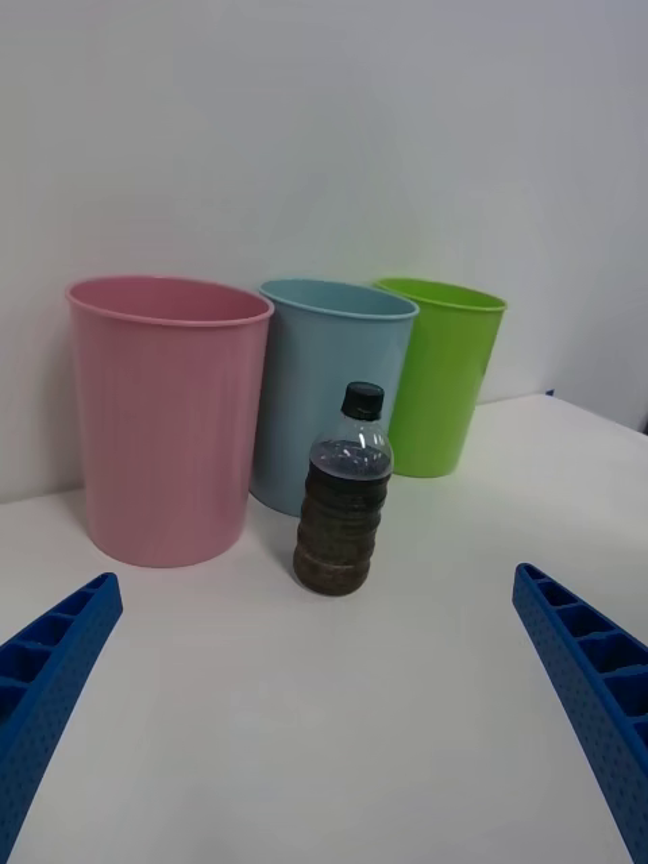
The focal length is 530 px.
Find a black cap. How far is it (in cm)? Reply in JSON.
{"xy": [358, 400], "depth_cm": 40.2}
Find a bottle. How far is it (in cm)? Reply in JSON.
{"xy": [347, 478], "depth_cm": 41.0}
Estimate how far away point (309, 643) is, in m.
0.410
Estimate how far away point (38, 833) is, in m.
0.269
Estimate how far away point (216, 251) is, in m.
0.545
